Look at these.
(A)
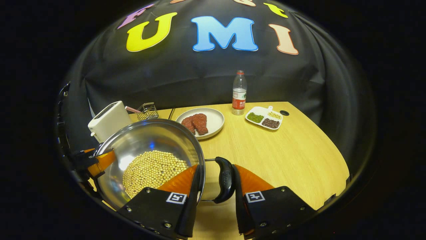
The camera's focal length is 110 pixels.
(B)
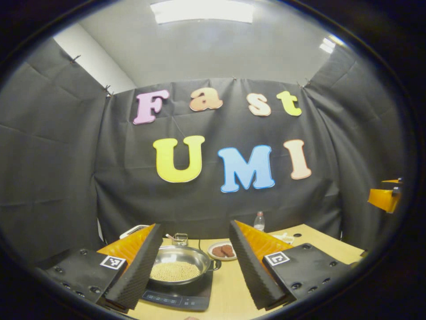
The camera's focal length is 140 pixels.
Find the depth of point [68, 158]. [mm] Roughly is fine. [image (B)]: 583
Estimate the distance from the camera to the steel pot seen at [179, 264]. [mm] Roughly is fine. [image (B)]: 441
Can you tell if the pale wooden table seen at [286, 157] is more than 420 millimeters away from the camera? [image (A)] nope
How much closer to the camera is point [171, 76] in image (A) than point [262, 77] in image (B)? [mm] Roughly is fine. 1713
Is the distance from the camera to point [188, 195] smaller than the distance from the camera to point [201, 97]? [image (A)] yep
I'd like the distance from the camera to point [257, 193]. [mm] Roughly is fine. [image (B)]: 891
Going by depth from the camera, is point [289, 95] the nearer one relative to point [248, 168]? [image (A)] nope
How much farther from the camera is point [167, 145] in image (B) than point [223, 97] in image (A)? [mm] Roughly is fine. 339
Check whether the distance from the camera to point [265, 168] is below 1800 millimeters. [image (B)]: yep
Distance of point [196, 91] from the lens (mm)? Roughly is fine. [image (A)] 567
